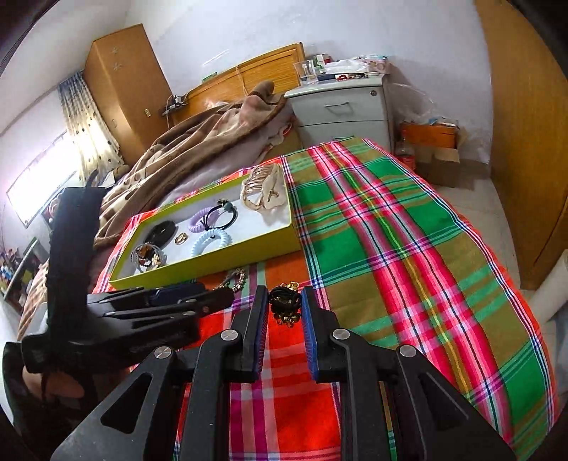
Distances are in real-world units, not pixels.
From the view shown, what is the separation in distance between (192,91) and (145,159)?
79.2 cm

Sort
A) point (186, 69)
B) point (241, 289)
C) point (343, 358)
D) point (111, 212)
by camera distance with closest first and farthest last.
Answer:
point (343, 358) < point (241, 289) < point (111, 212) < point (186, 69)

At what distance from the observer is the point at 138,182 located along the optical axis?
93.5 cm

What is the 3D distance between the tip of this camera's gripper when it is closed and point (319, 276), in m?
0.066

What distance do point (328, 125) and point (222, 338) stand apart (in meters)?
0.888

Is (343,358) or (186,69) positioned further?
(186,69)

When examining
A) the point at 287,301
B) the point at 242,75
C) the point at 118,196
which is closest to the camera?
the point at 287,301

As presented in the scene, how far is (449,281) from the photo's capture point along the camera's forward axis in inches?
5.39

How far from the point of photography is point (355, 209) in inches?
9.10

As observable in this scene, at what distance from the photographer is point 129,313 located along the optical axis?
0.109m

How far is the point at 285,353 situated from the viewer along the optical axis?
5.75 inches

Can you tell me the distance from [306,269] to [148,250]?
23.5 cm

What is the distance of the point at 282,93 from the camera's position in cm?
87.1

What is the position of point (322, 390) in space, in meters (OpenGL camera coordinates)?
(0.027, -0.102, -0.118)

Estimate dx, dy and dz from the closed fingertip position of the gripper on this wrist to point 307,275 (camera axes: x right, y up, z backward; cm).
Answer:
(2.1, 0.3, -6.4)

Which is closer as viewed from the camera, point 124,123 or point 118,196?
point 118,196

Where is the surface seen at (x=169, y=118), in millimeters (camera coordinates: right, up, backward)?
(-1070, 1138, -1652)

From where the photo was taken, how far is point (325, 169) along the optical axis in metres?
0.315

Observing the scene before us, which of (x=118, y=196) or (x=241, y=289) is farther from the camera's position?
(x=118, y=196)

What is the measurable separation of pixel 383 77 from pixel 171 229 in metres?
0.906

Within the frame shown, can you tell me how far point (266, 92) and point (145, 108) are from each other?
4.742 feet

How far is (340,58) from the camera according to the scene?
2.877ft

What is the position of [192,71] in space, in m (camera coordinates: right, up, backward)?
(-0.768, 1.435, -1.349)

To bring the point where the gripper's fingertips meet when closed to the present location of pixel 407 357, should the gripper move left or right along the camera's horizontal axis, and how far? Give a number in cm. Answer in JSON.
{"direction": "right", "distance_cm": 4.3}

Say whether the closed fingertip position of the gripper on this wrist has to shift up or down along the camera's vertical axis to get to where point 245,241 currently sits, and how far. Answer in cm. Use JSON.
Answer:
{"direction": "up", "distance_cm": 3.3}

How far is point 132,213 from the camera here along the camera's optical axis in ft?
1.716

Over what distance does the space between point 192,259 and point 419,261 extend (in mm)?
214
